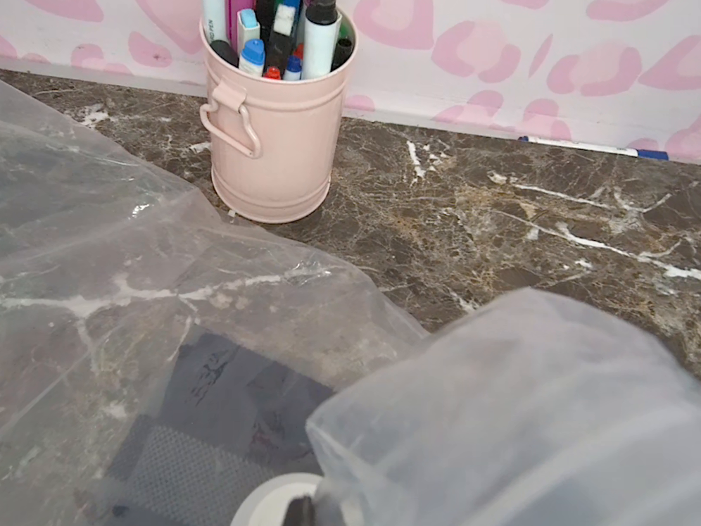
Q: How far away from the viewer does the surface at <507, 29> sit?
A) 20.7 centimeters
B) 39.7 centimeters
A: B
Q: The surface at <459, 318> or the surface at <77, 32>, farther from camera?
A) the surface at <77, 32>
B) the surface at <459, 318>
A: A
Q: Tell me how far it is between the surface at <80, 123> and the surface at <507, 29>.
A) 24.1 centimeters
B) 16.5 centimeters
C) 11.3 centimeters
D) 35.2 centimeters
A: D
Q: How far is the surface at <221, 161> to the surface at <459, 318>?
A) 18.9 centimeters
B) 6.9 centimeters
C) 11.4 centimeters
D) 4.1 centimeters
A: A
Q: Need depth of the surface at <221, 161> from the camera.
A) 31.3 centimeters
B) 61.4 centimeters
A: A
